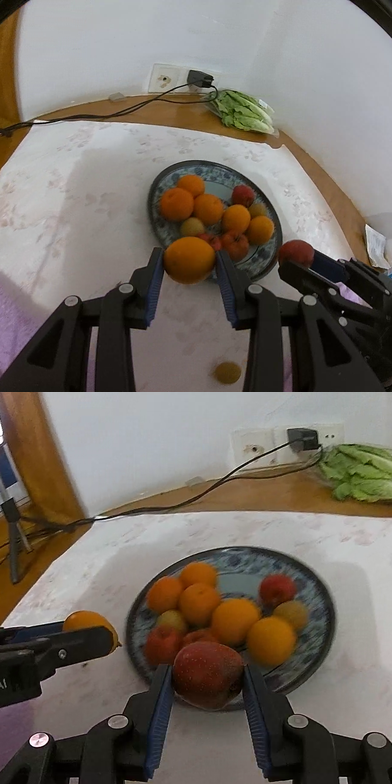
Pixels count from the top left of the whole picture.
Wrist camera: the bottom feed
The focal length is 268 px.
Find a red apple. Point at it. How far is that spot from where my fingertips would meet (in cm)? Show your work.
Where the fingertips would meet: at (212, 676), depth ≈ 12.9 cm
Red apple: at (207, 674), depth ≈ 10.6 cm
Ahead = object depth − fingertip depth = 10.6 − 12.9 = -2.3 cm
Right of the fingertips ≈ -0.2 cm
Down from the fingertips ≈ -0.7 cm
Total distance = √(ahead² + right² + down²) = √((-2.3)² + (-0.2)² + (-0.7)²) = 2.4 cm
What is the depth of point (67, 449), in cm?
39.8
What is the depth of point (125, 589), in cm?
29.0
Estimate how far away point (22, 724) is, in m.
0.170
